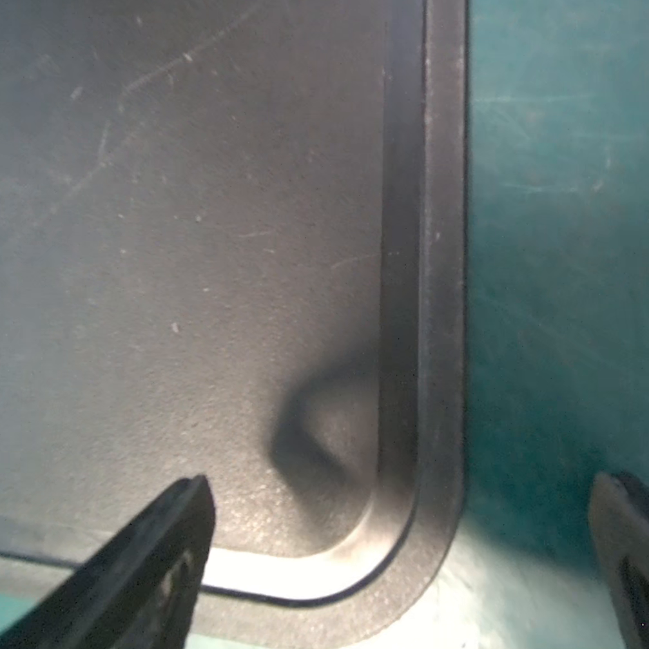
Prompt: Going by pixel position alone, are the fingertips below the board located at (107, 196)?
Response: yes

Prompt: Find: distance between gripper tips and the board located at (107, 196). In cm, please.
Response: 11.6 centimetres

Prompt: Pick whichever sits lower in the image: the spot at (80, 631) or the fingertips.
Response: the spot at (80, 631)

